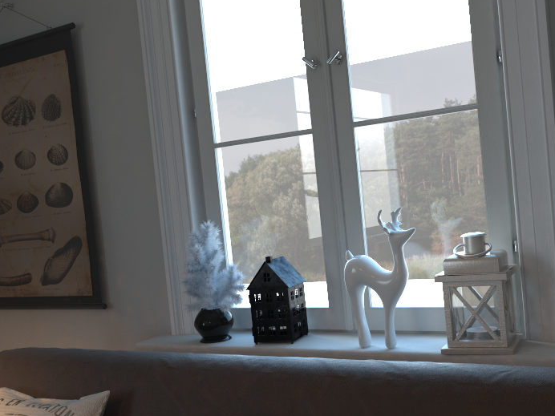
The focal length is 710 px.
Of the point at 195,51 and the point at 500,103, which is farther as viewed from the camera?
the point at 195,51

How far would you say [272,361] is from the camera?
1834 millimetres

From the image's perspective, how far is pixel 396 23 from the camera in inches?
86.5

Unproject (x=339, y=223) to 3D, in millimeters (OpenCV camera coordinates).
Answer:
(204, 50, 2328)

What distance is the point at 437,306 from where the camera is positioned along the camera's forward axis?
7.14 ft

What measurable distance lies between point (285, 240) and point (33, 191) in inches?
47.6

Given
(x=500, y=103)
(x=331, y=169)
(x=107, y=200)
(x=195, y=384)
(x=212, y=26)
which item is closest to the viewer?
(x=195, y=384)

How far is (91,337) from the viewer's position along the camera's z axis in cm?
296

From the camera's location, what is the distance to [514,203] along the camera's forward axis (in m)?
2.04

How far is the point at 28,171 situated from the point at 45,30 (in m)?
0.58

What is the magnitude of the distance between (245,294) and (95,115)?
0.96 m

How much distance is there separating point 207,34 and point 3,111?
1.07 metres

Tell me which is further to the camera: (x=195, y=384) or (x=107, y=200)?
(x=107, y=200)

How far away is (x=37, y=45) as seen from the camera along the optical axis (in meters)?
2.96

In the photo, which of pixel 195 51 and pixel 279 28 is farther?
pixel 195 51

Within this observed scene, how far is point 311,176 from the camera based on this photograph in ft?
7.86

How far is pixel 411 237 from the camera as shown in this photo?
7.26 ft

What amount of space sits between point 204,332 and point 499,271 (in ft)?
3.41

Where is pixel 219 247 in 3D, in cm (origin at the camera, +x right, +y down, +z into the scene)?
(-20, 14, 245)

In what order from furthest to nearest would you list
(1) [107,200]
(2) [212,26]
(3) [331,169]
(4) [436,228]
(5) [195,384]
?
(1) [107,200] → (2) [212,26] → (3) [331,169] → (4) [436,228] → (5) [195,384]

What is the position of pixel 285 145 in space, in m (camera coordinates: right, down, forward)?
(0.03, -0.21, 2.45)

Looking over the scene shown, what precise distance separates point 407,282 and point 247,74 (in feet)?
3.01

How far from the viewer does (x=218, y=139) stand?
2.60 meters
